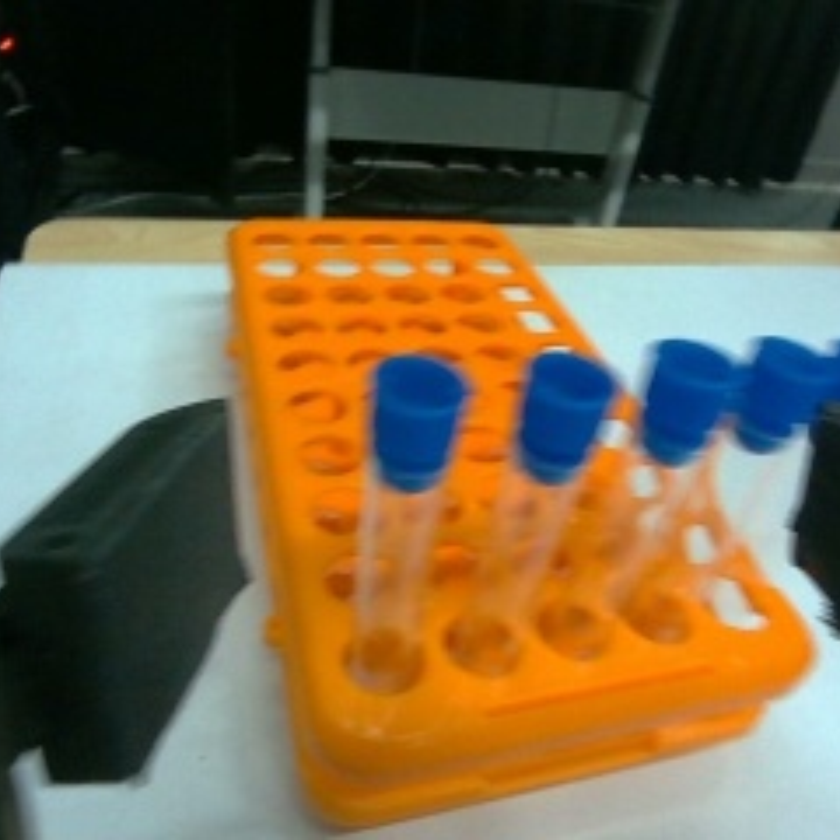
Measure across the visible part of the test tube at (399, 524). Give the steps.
Actual size ≈ 1.3 cm
Opposite edges: (360, 520), (433, 528)
Size in pixels = √((433 − 360)² + (528 − 520)²) = 73 px
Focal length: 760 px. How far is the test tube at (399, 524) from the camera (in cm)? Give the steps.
Distance = focal length × actual size ÷ size in pixels = 760 × 1.3 ÷ 73 = 13.5 cm
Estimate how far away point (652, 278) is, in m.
0.45
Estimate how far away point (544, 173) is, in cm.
232.8
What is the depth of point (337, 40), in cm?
178.2
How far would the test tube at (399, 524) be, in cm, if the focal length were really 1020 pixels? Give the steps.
Distance = focal length × actual size ÷ size in pixels = 1020 × 1.3 ÷ 73 = 18.2 cm
